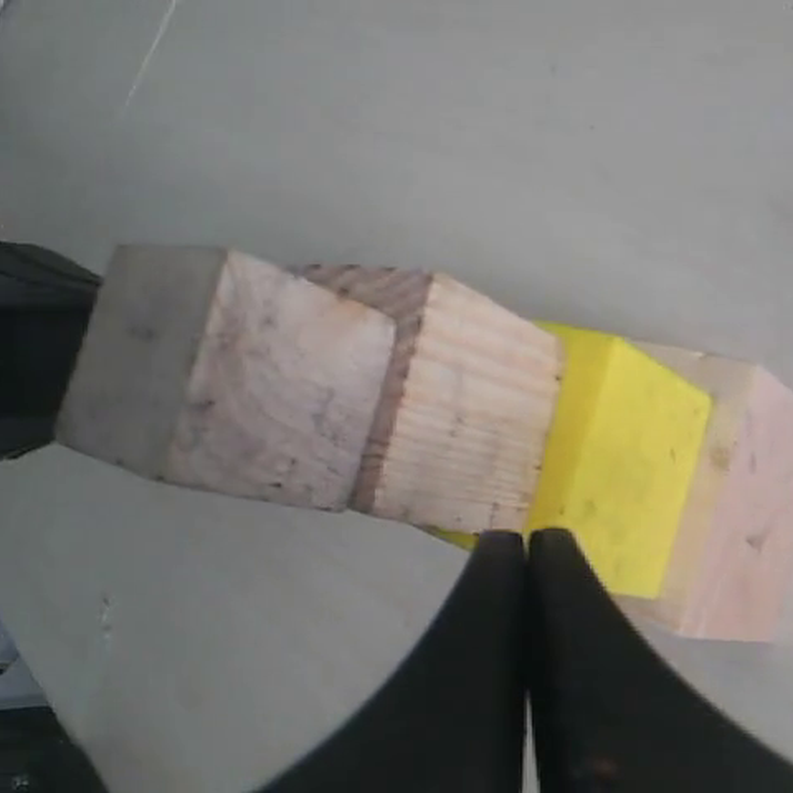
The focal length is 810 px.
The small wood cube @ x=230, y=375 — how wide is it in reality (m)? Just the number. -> 0.036
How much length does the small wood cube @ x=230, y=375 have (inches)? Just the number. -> 2.1
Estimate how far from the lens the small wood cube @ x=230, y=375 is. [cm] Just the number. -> 12.9
